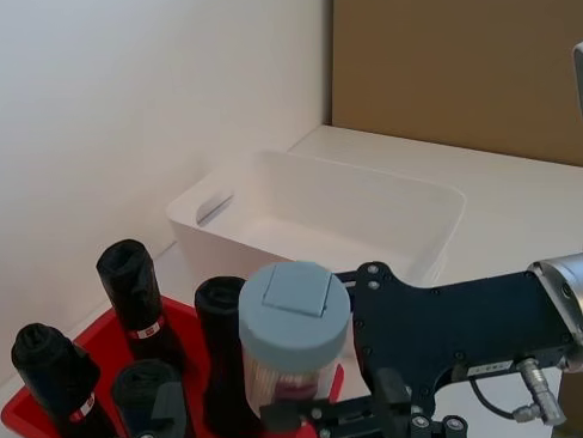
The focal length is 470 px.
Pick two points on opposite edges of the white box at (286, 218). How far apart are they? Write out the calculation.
Actual size ≈ 33.2 cm
Edge pixels: (168, 218), (459, 219)
Apparent size = √((459 - 168)² + (219 - 218)²) = 291 px
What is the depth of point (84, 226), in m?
0.542
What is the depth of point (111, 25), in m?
0.503
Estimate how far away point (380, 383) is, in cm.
18.5
